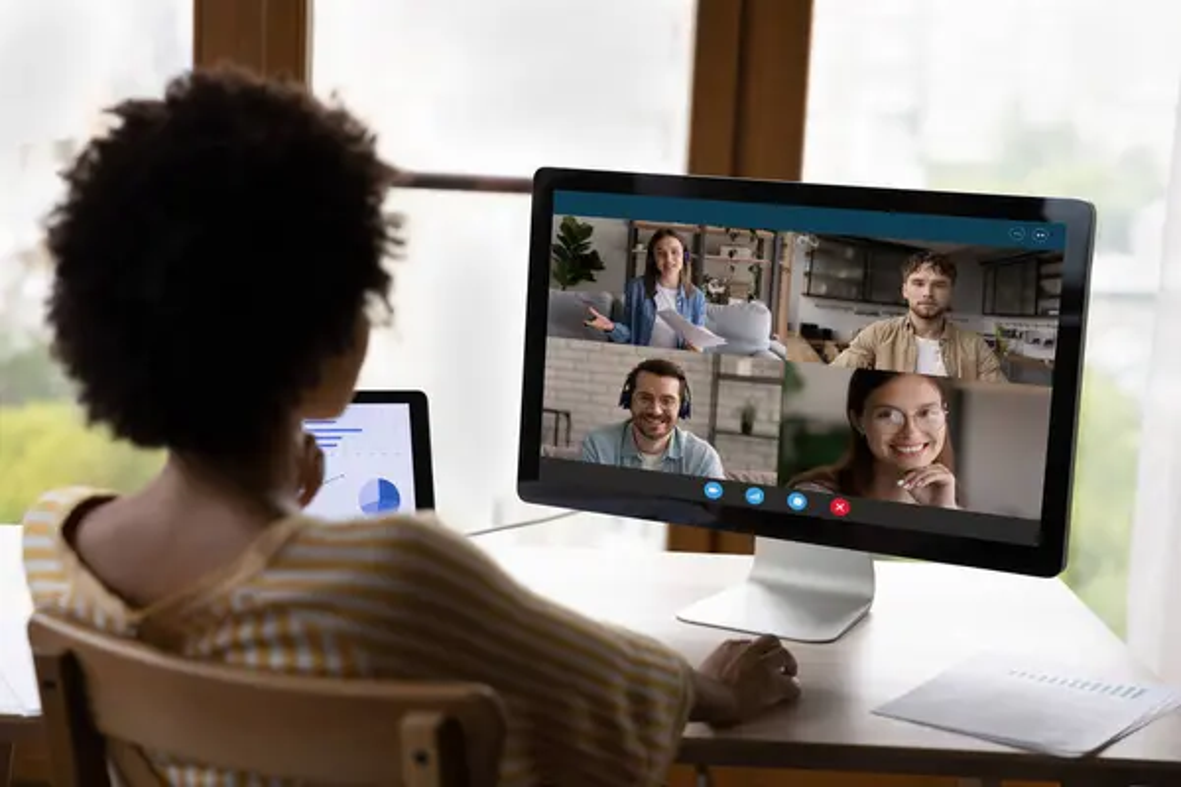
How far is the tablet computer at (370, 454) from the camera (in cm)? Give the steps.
Opposite edges: (305, 428), (429, 428)
Real size ≈ 15.0 cm
Apparent size = 429 − 305 = 124 px
Focal length ≈ 1730 px
Depth = focal length × real size / apparent size = 1730 × 15.0 / 124 = 209.3 cm
